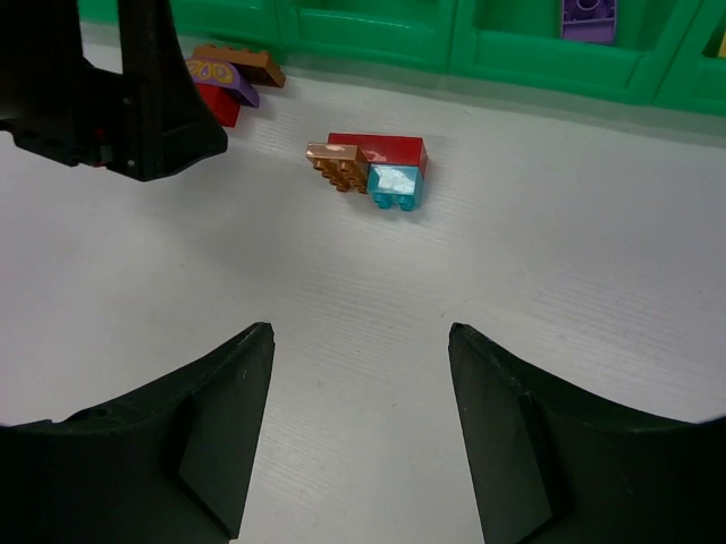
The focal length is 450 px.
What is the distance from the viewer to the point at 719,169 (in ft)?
0.879

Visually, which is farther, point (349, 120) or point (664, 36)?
point (349, 120)

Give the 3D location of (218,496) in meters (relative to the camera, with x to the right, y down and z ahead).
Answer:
(-0.030, 0.049, 0.096)

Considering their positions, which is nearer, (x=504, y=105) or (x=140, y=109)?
(x=140, y=109)

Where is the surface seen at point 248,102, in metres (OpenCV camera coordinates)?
(-0.084, -0.128, 0.340)

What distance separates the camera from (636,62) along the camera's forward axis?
245 millimetres

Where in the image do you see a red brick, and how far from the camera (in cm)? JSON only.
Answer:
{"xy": [380, 150], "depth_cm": 28.6}

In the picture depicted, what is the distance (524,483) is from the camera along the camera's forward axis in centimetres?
8.0

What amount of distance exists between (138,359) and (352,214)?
20.4cm

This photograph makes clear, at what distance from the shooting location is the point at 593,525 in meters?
0.061

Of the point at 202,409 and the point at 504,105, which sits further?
the point at 504,105

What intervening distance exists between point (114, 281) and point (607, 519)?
0.386 meters

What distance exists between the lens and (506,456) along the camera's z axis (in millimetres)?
90

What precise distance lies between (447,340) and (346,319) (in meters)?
0.071

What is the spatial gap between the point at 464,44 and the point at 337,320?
0.640ft

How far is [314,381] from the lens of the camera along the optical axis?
1.030 feet

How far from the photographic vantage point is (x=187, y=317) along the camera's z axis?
1.128 feet

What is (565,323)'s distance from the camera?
0.279 m
